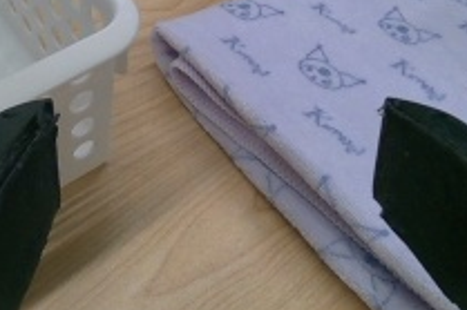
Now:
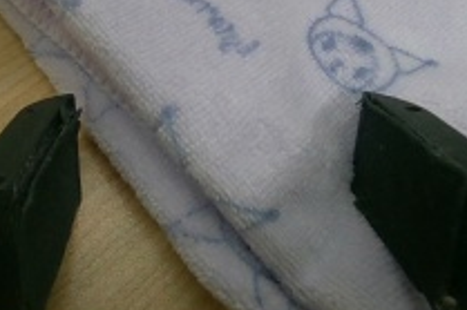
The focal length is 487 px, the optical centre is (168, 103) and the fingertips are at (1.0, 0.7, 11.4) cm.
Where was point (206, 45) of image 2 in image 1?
[339, 149]
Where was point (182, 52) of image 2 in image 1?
[327, 152]
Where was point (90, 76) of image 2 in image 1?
[270, 169]
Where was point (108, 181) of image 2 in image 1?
[282, 227]
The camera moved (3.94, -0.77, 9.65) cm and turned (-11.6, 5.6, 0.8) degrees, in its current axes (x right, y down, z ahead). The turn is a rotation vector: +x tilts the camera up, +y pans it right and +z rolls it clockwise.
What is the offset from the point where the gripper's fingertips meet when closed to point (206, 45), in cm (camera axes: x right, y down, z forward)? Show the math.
In image 1: (339, 149)
Lens distortion: small
With the camera's turn undone = (339, 149) rotated by (11.6, -5.6, -0.8) degrees = (287, 48)
Parallax in x = 287 - 206 = 81 px
Pixels from centre = 287 - 168 = 119 px
Depth = (focal length * move right - pixels from centre * move ahead) / parallax = (487 * 3.94 - 119 * 9.65) / 81 = (1918.78 - 1148.35) / 81 = 770.43 / 81 = 9.5 cm
Right of the camera = (x - centre x) * depth / focal length = (206 - 168) * 9.5 / 487 = 0.7 cm
Down from the camera = (y - centre y) * depth / focal length = (45 - 103) * 9.5 / 487 = -1.1 cm
Offset = (right, down, depth) - fingertips = (0.7, -1.1, 9.5) - (1.0, 0.7, 11.4) = (-0.3, -1.8, -1.9) cm
Between the fingers? no
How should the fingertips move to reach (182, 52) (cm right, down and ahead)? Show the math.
In image 1: (327, 152)
Lens distortion: small
With the camera's turn undone = (327, 152) rotated by (11.6, -5.6, -0.8) degrees = (276, 51)
Parallax in x = 276 - 182 = 94 px
Pixels from centre = 276 - 168 = 108 px
Depth = (focal length * move right - pixels from centre * move ahead) / parallax = (487 * 3.94 - 108 * 9.65) / 94 = (1918.78 - 1042.2) / 94 = 876.58 / 94 = 9.3 cm
Right of the camera = (x - centre x) * depth / focal length = (182 - 168) * 9.3 / 487 = 0.3 cm
Down from the camera = (y - centre y) * depth / focal length = (52 - 103) * 9.3 / 487 = -1.0 cm
Offset = (right, down, depth) - fingertips = (0.3, -1.0, 9.3) - (1.0, 0.7, 11.4) = (-0.7, -1.7, -2.1) cm
Between the fingers? no
